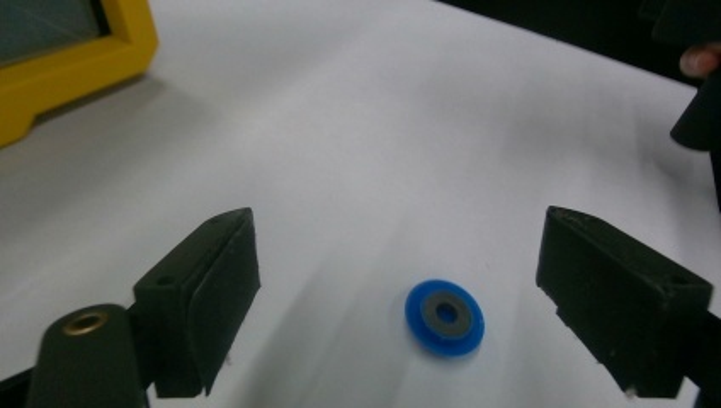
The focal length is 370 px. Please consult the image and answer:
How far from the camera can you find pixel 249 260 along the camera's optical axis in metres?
0.090

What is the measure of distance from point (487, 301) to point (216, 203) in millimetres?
121

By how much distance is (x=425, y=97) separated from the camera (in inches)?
9.63

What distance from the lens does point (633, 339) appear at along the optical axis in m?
0.069

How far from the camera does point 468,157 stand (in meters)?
0.209

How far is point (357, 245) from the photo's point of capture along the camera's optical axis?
157 mm

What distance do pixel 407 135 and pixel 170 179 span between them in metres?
0.126

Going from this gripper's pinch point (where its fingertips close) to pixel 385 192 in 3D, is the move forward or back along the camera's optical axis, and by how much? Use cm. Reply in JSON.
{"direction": "forward", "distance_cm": 6.6}

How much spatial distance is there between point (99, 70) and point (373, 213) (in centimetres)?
15.2

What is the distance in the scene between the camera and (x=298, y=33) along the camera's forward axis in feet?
0.913

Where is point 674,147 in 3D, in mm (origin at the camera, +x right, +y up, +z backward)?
(215, 39, -252)

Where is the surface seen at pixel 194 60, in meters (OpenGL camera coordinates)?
(-0.105, 0.091, -0.233)

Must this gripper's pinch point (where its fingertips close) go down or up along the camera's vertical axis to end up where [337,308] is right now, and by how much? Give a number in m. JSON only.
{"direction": "down", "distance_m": 0.031}

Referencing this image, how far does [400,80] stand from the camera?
254mm

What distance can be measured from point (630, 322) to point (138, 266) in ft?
0.485

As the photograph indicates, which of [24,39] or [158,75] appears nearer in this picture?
[24,39]

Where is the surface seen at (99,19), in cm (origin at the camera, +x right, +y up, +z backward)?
(-13.1, 9.2, -18.3)

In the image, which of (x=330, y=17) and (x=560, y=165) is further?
(x=330, y=17)

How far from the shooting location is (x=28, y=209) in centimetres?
14.3

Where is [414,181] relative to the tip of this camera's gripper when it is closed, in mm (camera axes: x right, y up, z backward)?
(17, 19, -75)

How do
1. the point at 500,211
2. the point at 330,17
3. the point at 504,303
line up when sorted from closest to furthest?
the point at 504,303 < the point at 500,211 < the point at 330,17

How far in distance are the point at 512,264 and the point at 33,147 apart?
221 mm

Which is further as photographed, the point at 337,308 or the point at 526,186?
the point at 526,186

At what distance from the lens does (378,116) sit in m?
0.222

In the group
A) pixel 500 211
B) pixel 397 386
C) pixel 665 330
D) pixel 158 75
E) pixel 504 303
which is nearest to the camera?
pixel 665 330

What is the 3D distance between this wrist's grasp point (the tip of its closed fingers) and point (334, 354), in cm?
4.9

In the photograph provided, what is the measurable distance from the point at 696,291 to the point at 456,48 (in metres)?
0.280
